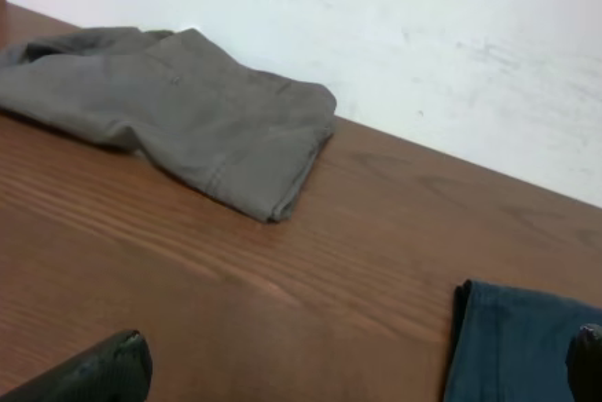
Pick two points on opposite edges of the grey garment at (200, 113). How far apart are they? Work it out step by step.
Real size ≈ 30.7 cm
Opposite edges: (33, 41), (312, 162)
Size in the image = √((312 - 33)² + (162 - 41)²) = 304 px
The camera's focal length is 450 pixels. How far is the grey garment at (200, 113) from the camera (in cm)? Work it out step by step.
Depth = focal length × real size / size in the image = 450 × 30.7 / 304 = 45.4 cm
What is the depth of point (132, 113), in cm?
39.9
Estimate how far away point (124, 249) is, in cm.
31.2
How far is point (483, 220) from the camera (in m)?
0.501
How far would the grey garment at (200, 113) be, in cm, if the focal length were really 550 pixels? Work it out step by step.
Depth = focal length × real size / size in the image = 550 × 30.7 / 304 = 55.5 cm
